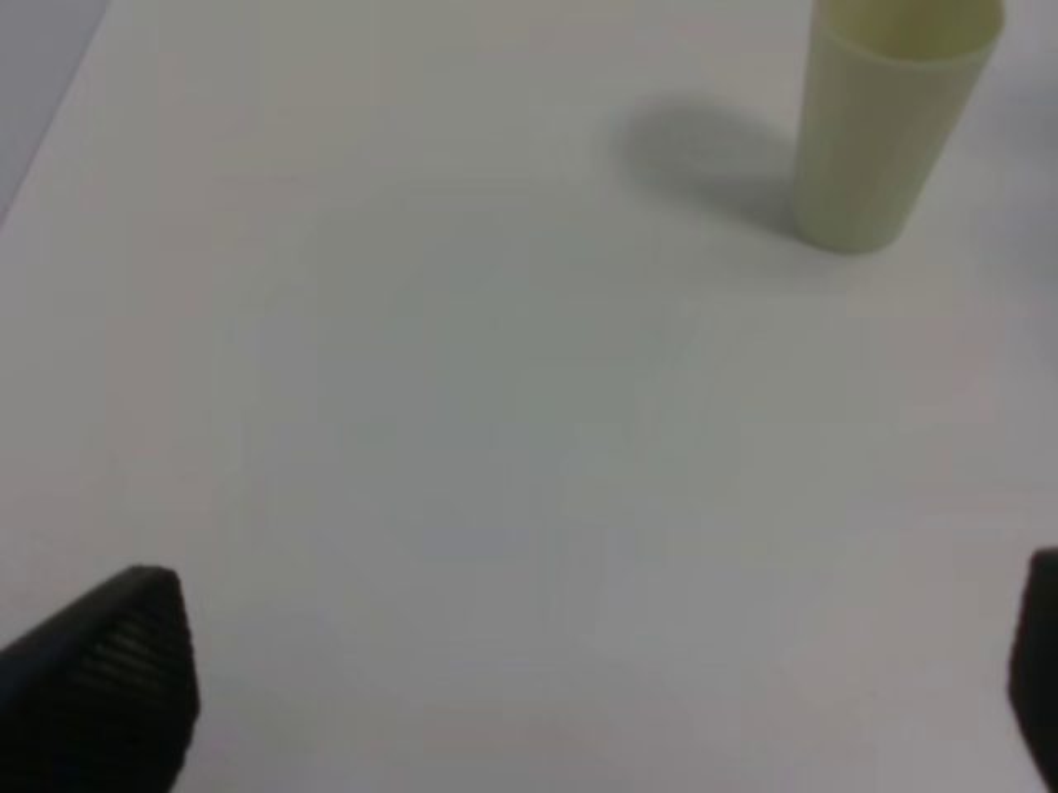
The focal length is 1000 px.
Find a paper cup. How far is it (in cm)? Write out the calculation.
Pixel: (895, 65)
Opposite edges: (802, 112), (951, 129)
Span in pixels = √((951 − 802)² + (129 − 112)²) = 150 px
Actual span ≈ 5.8 cm
Distance from the camera = focal length × actual span / span in pixels = 1000 × 5.8 / 150 = 38.7 cm
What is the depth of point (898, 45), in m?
0.414
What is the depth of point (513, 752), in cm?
32.6
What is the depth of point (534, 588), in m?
0.362
